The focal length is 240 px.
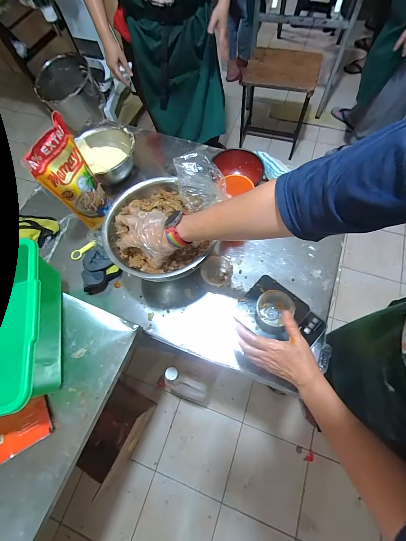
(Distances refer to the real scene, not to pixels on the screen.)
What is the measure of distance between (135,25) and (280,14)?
3.378 feet

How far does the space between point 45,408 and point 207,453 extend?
0.869 meters

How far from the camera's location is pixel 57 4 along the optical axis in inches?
55.18

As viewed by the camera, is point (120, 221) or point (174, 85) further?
point (174, 85)

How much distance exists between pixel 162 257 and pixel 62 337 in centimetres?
27.8

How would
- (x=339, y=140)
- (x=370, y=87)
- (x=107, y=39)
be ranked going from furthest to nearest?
1. (x=339, y=140)
2. (x=370, y=87)
3. (x=107, y=39)

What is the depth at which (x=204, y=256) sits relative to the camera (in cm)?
45.0

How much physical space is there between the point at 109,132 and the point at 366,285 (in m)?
1.386

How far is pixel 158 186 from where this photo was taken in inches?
21.69

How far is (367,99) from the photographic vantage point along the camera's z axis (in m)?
1.231

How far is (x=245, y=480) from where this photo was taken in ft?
3.292

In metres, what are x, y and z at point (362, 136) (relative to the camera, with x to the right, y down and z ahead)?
(0.968, -0.813, 1.421)

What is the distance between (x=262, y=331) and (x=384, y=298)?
114.5 cm

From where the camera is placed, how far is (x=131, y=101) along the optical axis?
188.2cm

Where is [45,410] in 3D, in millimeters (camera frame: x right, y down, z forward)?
(-303, 271, 462)

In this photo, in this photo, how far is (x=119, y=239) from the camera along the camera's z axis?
20.17 inches

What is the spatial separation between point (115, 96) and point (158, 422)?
217.3 cm

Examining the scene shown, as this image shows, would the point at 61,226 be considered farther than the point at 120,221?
Yes

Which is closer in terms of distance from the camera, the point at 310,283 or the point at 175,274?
the point at 175,274

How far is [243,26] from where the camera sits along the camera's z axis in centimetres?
162.8

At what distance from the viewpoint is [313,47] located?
2.017 metres

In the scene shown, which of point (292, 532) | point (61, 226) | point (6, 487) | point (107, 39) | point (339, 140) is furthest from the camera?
point (339, 140)

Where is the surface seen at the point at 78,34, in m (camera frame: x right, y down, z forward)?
(-0.811, -1.535, 1.566)
